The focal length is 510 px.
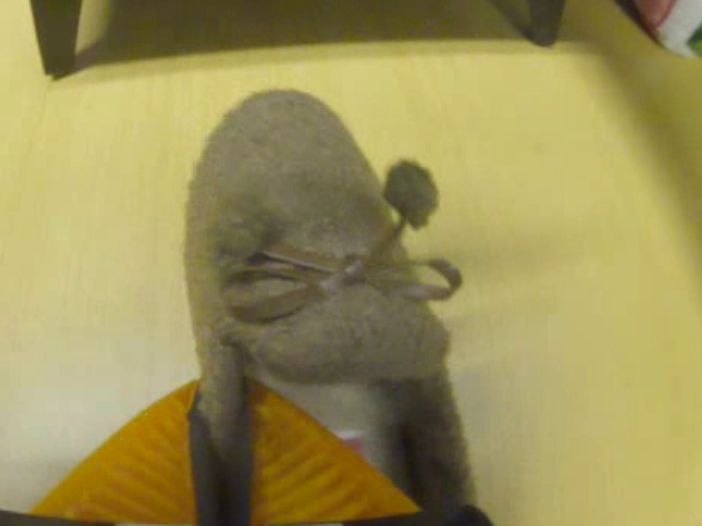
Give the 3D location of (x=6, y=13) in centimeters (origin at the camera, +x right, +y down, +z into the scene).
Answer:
(-24.1, -20.5, 25.8)

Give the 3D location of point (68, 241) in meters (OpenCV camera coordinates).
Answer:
(-0.128, -0.009, 0.206)

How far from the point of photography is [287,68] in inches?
10.64

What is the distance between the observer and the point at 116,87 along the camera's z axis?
0.806ft

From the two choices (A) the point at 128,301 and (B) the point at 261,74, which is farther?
(B) the point at 261,74

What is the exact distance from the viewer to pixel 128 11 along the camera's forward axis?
27.3 cm

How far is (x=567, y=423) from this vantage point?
21.6 centimetres

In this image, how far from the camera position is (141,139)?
0.235 m

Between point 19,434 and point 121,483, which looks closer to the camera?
point 121,483

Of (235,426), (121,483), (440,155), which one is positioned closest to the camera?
(121,483)

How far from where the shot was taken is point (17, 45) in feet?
0.811

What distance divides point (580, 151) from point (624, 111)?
7.4cm

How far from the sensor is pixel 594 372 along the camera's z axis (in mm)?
229

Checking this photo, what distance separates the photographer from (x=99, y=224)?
0.212 metres

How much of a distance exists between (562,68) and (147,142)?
11.22 inches

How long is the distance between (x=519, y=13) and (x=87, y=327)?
1.241 ft

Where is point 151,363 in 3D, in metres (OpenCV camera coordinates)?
(-0.079, 0.049, 0.193)

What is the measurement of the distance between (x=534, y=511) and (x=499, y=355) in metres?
0.090

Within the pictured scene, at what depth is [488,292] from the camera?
0.772ft

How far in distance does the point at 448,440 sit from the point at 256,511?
0.131 metres

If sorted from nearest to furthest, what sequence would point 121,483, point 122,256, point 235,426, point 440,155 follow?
point 121,483 < point 235,426 < point 122,256 < point 440,155

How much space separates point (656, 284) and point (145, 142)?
0.980 ft

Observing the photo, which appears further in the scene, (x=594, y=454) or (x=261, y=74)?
(x=261, y=74)
